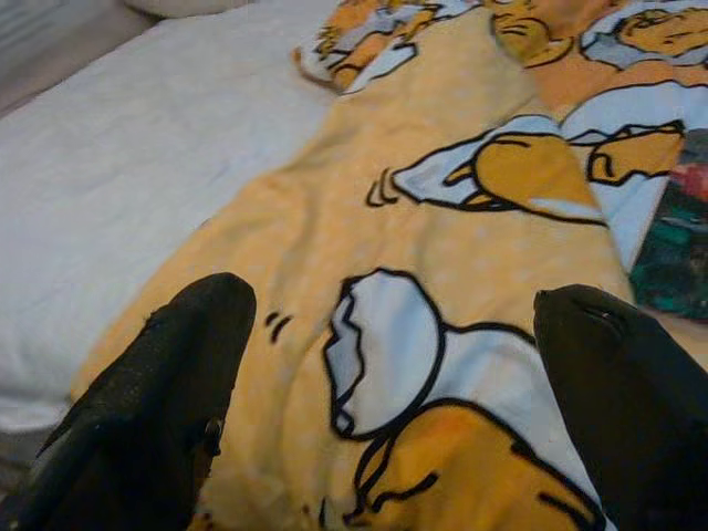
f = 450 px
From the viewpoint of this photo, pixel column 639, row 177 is 14.0in away.
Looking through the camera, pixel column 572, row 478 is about 8.9in away.
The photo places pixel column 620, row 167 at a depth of 14.4in.
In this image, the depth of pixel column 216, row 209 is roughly 20.0in.
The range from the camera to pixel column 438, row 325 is 11.7in.
